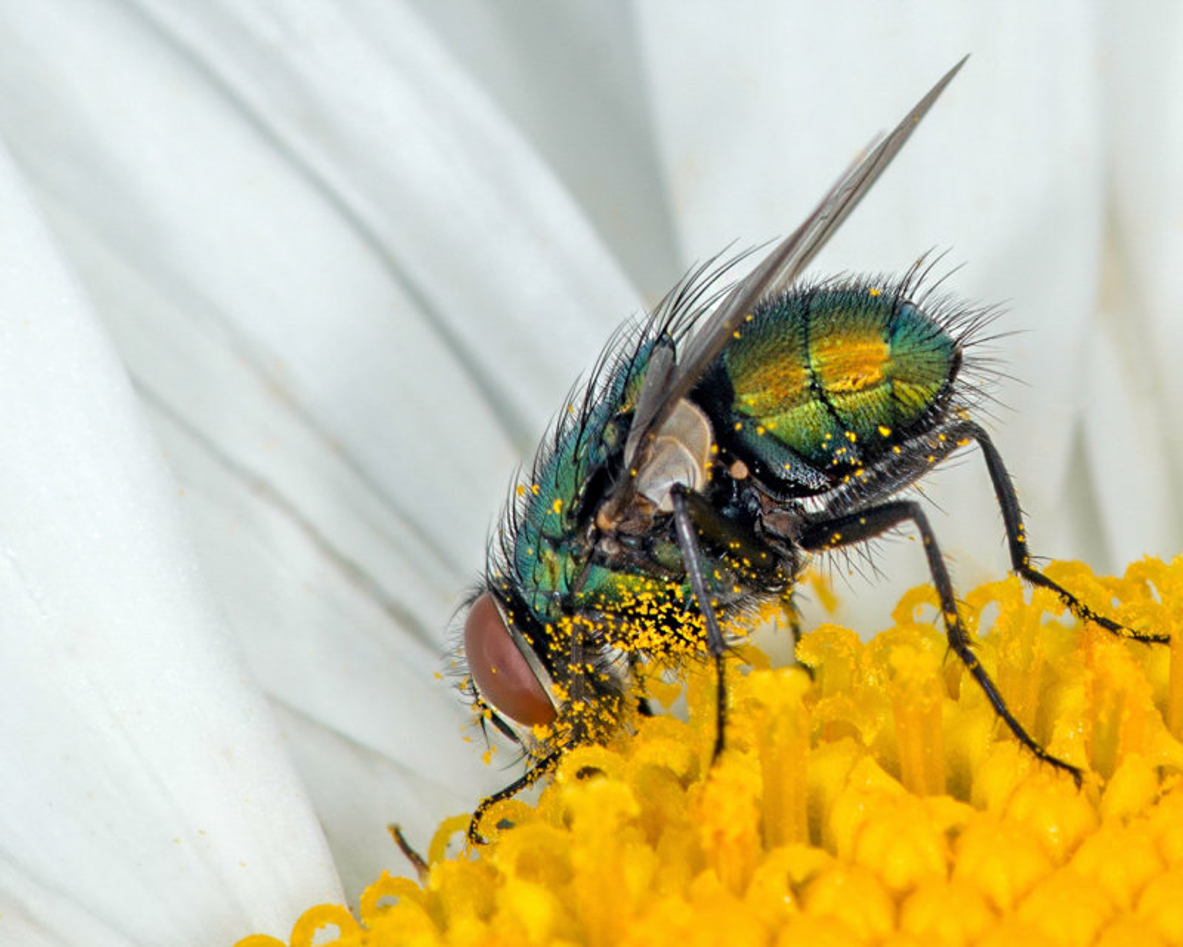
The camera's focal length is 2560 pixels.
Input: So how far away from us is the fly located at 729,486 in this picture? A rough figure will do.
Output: 4 centimeters.
